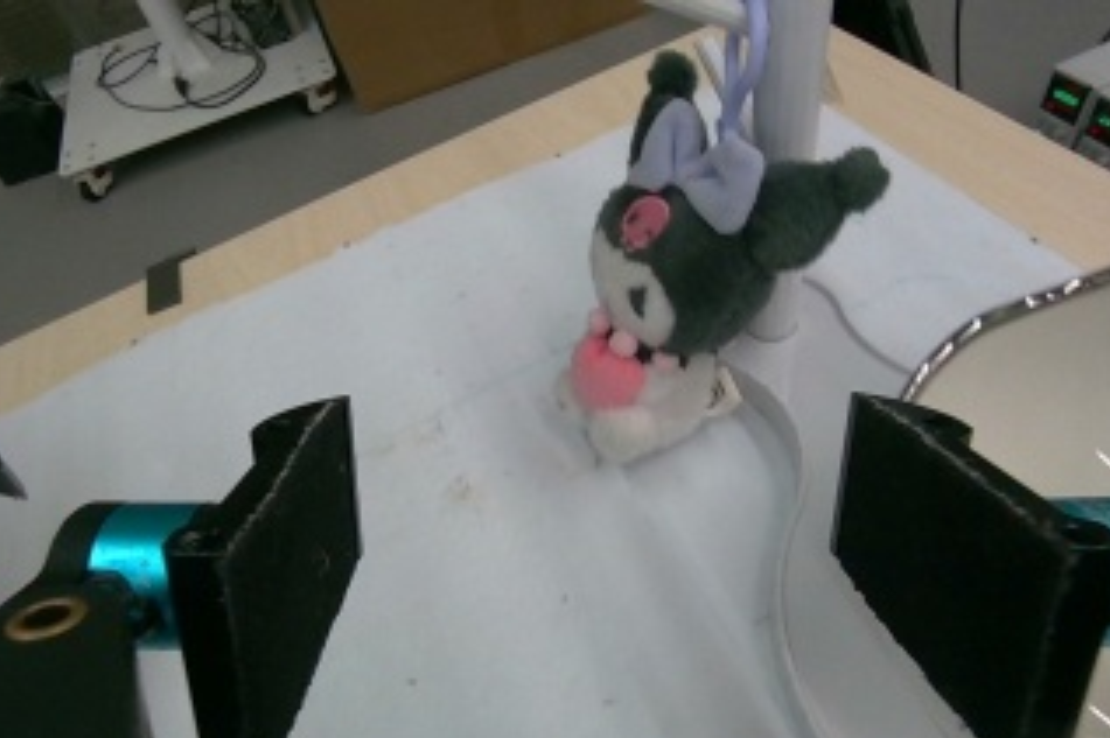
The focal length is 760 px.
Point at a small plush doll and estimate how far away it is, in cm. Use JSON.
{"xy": [716, 218], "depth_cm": 22.1}
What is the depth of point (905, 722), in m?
0.205
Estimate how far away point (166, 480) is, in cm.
33.6
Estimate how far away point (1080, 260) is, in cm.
31.6
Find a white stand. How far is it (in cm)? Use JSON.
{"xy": [127, 117], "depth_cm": 176.8}
